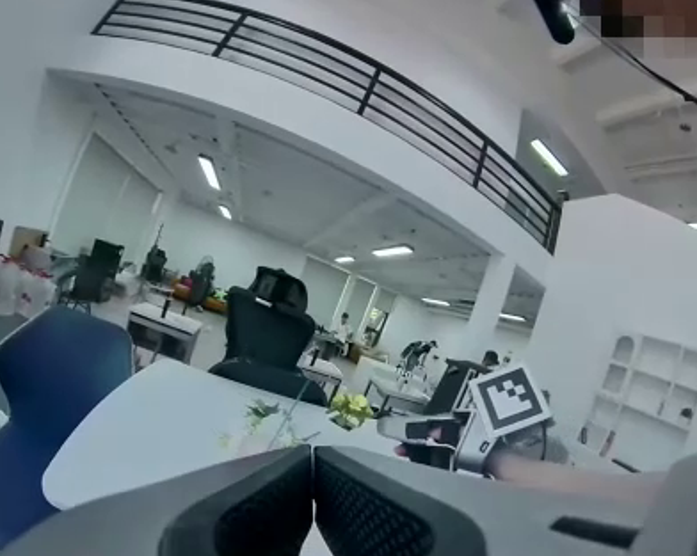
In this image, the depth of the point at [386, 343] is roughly 5.689 m.
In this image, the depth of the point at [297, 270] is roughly 6.066 m.
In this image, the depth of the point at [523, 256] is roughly 3.124 m.
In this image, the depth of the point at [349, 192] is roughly 3.570 m.
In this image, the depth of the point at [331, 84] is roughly 2.489 m.
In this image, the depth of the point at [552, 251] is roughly 3.546 m.
